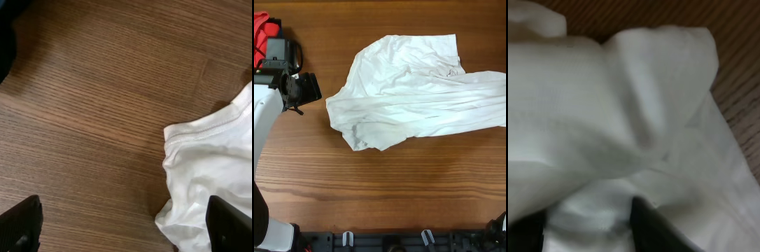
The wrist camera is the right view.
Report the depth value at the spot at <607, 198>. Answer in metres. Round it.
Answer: 0.09 m
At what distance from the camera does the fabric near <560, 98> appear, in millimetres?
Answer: 69 mm
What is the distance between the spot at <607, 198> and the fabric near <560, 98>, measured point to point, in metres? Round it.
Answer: 0.05 m
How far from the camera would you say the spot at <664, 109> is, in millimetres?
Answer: 81 mm
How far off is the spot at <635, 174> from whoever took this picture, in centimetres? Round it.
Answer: 10 cm
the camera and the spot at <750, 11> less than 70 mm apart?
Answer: no
